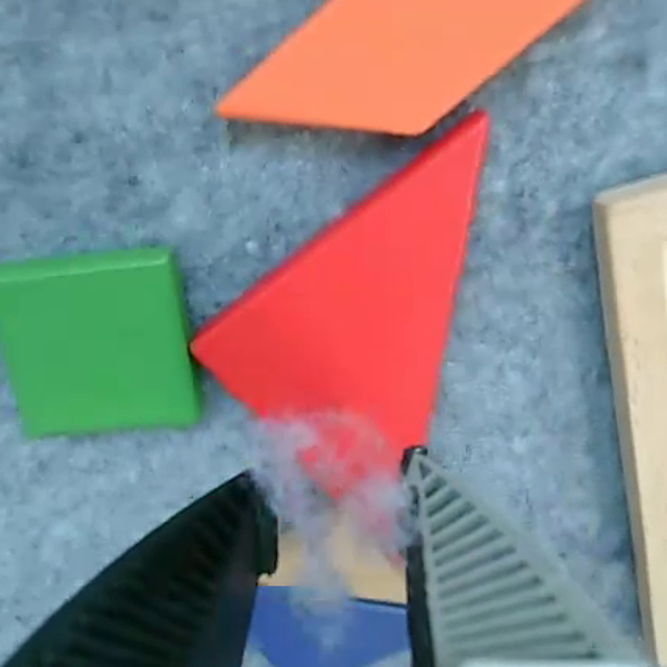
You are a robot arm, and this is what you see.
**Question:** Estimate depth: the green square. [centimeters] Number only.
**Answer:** 13.1

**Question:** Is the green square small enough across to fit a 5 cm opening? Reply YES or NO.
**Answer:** YES

